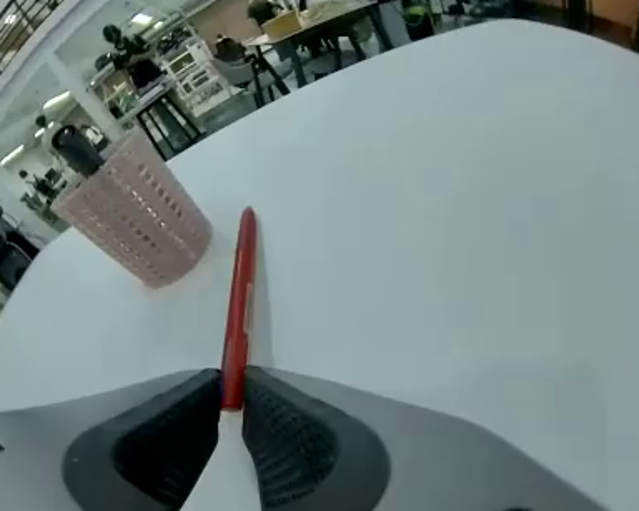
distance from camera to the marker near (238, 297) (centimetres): 13
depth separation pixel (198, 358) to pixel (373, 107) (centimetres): 12
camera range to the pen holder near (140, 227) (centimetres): 13
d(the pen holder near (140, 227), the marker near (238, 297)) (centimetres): 8
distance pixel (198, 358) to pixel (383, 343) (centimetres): 10
